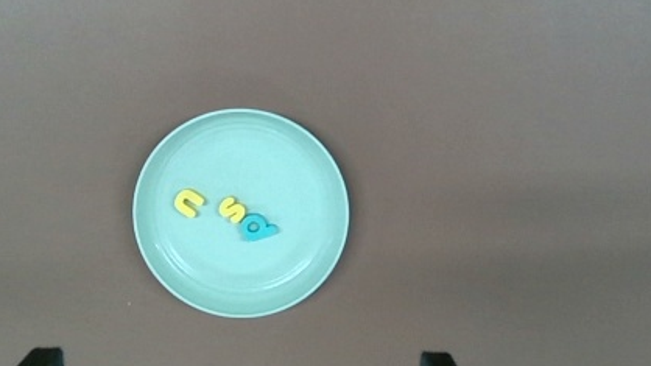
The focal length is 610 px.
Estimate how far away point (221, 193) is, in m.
0.572
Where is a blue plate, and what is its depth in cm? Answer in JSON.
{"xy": [249, 268], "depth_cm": 58.3}
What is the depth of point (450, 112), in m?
0.564
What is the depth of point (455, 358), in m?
0.601
